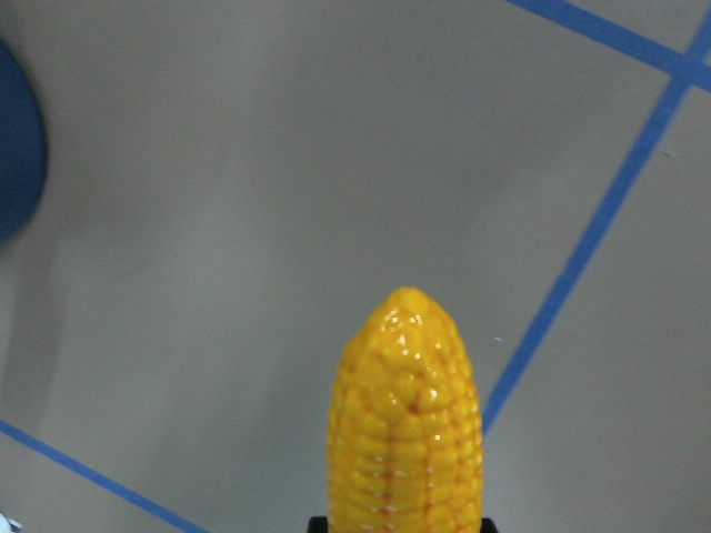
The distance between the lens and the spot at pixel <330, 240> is 30 cm.
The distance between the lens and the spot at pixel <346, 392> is 15 cm.
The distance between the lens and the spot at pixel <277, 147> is 29 cm.
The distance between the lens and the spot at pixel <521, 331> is 29 cm.
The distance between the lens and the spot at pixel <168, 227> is 32 cm.
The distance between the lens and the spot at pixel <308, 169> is 29 cm.
